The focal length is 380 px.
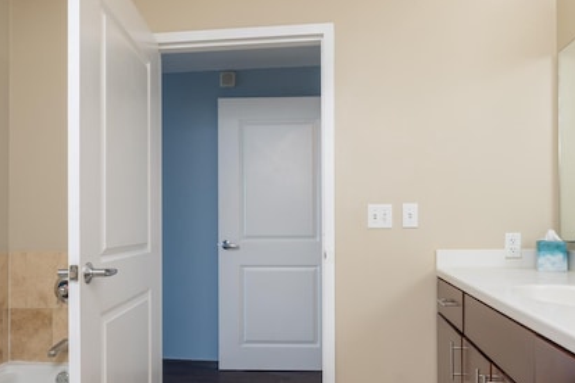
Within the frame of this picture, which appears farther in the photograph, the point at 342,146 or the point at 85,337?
the point at 342,146

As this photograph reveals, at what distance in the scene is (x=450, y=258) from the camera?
5.76 ft

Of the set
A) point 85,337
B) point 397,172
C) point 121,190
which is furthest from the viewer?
point 397,172

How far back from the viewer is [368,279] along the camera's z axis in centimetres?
181

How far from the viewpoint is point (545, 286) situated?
1.28 meters

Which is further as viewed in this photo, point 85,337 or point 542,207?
point 542,207

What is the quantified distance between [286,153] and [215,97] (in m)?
0.79

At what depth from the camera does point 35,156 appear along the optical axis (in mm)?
2116

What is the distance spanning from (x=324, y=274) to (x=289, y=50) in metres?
1.65

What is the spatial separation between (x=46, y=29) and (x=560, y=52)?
8.42 ft

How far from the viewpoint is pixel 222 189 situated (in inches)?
114

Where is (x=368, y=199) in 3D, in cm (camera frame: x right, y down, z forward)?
(40, 4, 184)

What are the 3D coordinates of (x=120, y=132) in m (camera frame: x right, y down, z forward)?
(-0.65, -0.22, 1.54)

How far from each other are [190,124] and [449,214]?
2.16 m

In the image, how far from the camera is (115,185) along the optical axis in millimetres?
1480

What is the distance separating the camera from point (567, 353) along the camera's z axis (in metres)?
0.69

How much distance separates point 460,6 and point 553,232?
1.14 meters

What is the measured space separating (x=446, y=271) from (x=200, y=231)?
203 centimetres

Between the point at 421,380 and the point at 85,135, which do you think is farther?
the point at 421,380

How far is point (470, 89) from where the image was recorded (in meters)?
1.83

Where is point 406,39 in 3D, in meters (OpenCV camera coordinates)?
(0.58, -0.72, 1.89)

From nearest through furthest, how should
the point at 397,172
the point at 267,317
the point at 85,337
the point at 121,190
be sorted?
the point at 85,337 < the point at 121,190 < the point at 397,172 < the point at 267,317

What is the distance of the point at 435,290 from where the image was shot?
5.78 feet
